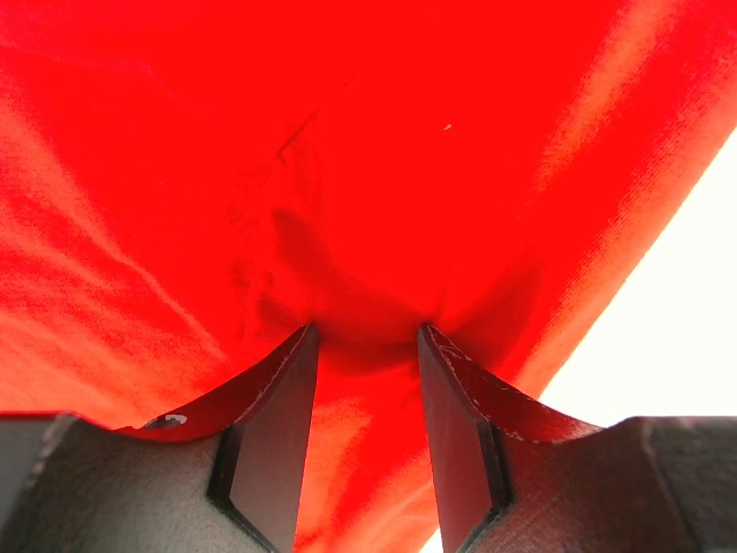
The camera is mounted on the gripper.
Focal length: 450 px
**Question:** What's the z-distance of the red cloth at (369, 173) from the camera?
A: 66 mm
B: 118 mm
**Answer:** B

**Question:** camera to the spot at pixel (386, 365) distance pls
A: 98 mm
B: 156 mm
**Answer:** B

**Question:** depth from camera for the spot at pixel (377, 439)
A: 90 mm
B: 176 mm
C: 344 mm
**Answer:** B

